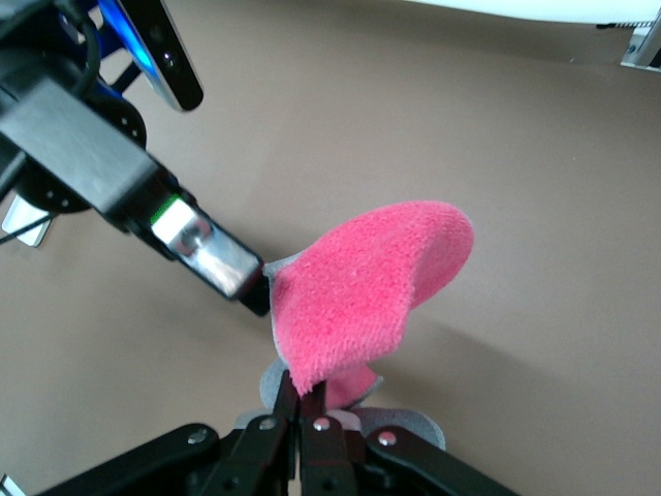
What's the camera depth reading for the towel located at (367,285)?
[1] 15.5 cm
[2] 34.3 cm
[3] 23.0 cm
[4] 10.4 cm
1
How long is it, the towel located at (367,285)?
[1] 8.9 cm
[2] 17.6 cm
1
